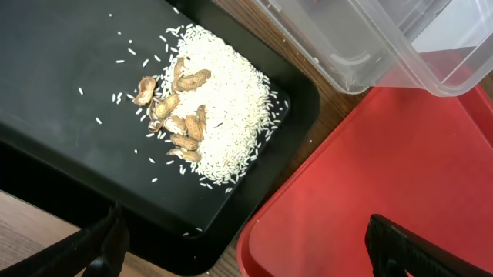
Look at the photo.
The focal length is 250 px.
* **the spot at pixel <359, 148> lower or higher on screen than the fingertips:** higher
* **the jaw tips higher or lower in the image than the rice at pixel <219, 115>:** lower
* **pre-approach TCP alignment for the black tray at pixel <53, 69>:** left: 150 millimeters, then up: 36 millimeters
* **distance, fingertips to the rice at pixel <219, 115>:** 128 millimeters
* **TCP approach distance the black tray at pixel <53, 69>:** 126 millimeters
